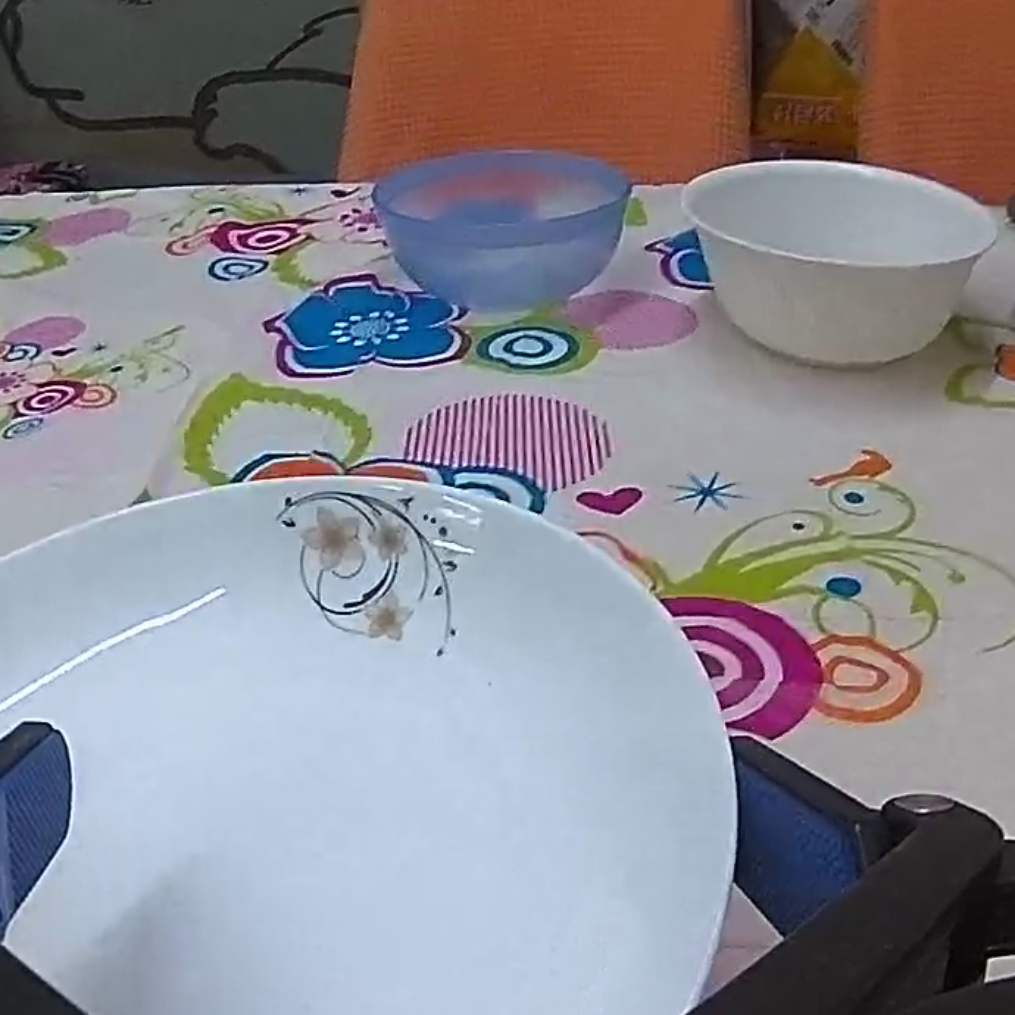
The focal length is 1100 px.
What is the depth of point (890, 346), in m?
0.340
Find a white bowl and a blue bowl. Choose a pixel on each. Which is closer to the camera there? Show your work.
White bowl: pixel (837, 280), depth ≈ 32.0 cm
Blue bowl: pixel (502, 228), depth ≈ 37.7 cm
Compare the depths: 32.0 < 37.7
Closer to the camera: white bowl
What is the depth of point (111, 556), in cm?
19.0
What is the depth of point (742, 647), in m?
0.244
